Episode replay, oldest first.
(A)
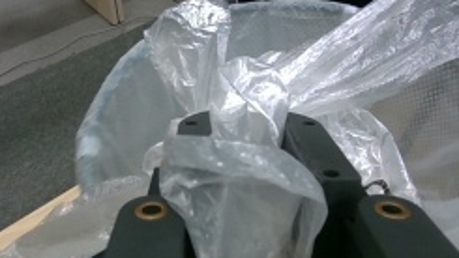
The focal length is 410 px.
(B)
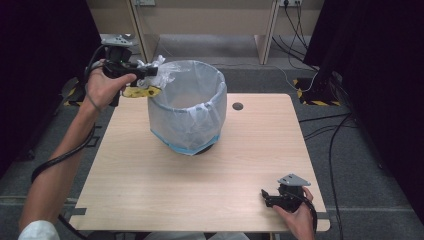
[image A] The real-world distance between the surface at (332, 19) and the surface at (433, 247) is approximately 9.3 in.
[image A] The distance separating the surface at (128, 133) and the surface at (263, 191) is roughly 6.6 in.
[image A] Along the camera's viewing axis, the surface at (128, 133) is 9.2 in out.
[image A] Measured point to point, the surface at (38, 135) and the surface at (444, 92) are 53.4 in apart.
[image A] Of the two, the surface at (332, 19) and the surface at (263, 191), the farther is the surface at (332, 19).
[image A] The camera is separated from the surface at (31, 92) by 58.7 in.
